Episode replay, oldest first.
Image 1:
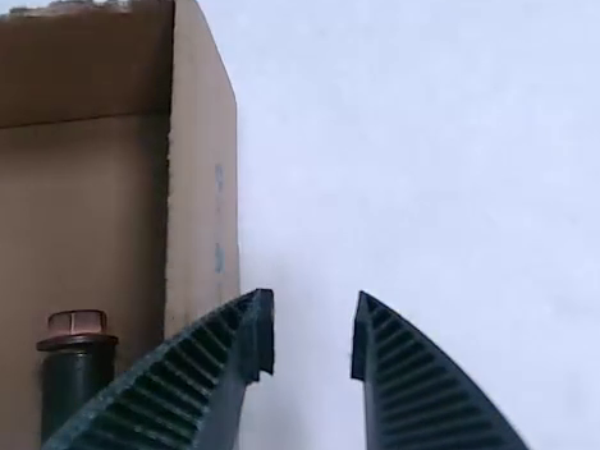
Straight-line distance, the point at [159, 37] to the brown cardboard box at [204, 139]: 35 millimetres.
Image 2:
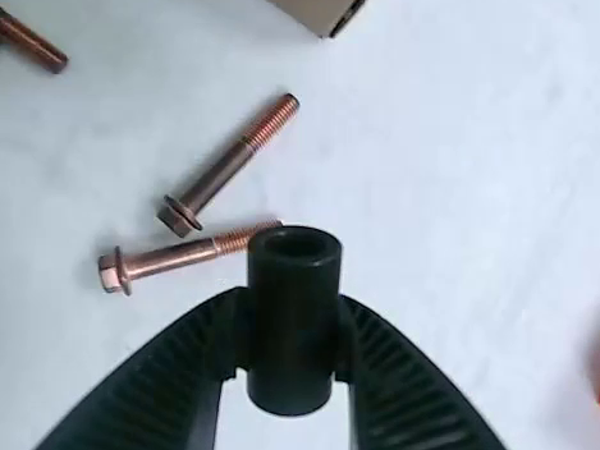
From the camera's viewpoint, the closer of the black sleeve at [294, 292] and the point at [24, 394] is the black sleeve at [294, 292].
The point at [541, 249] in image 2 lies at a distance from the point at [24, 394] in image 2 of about 231 millimetres.
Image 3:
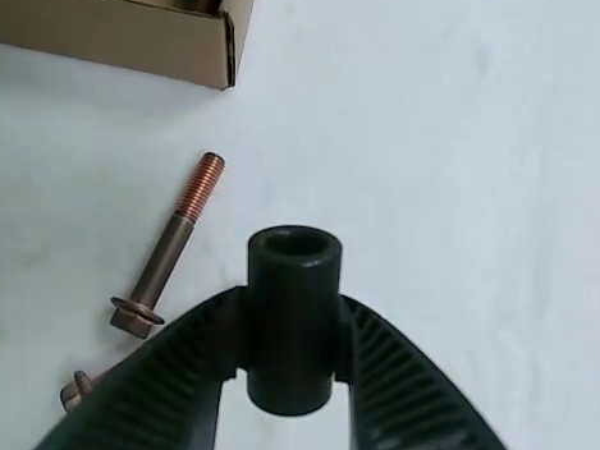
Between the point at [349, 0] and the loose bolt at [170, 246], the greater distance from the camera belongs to the point at [349, 0].
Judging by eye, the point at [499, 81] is 250 millimetres from the camera.
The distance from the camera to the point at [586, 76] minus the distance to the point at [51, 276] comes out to 35 millimetres.
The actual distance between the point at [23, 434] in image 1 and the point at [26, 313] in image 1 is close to 35 millimetres.
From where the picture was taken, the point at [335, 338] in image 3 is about 131 millimetres away.
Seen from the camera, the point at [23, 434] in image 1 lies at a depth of 167 millimetres.
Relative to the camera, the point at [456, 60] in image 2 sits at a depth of 258 millimetres.
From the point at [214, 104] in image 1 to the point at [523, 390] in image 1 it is 114 millimetres.
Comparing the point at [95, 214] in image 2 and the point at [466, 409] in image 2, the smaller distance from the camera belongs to the point at [466, 409] in image 2.
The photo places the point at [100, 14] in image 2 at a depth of 234 millimetres.
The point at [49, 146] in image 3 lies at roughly 229 millimetres from the camera.
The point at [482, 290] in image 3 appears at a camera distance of 230 millimetres.
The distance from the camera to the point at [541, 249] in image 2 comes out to 266 millimetres.
